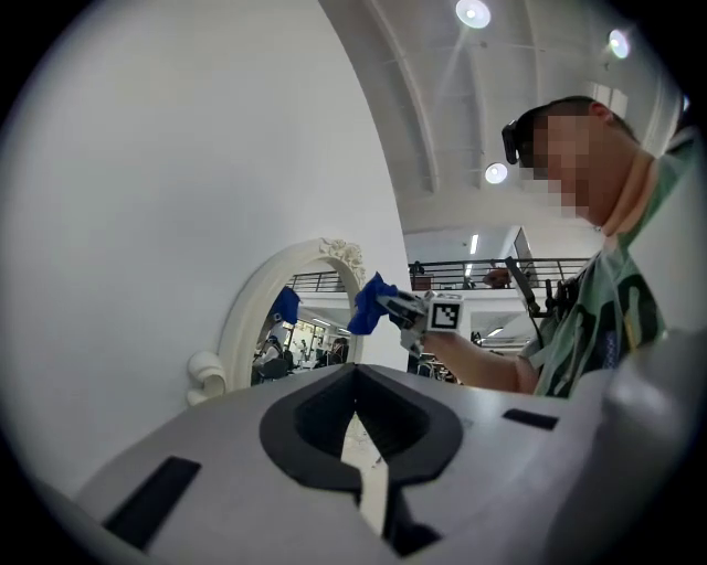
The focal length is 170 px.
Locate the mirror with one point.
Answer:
(289, 343)

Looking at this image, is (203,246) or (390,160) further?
(390,160)

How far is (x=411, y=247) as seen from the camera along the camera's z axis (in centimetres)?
540.3

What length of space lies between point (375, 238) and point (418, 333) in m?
0.698

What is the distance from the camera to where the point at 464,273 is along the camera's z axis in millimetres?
3494

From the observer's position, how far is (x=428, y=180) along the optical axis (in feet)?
12.548

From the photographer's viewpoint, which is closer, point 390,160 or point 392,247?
point 392,247

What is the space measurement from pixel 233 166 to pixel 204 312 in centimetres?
29.1

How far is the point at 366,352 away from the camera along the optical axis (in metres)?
0.671

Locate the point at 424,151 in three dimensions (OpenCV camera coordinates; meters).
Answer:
(1.745, -3.236, 3.314)

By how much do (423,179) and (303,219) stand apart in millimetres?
4716

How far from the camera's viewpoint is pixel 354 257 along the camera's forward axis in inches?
22.17

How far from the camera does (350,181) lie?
683mm

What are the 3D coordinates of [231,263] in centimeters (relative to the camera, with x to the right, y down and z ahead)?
(-23.2, -3.6, 27.3)

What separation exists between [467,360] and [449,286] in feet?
12.363

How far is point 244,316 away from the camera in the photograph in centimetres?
26.2

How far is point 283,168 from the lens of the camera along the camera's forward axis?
365mm

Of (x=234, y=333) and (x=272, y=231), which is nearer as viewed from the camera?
(x=234, y=333)
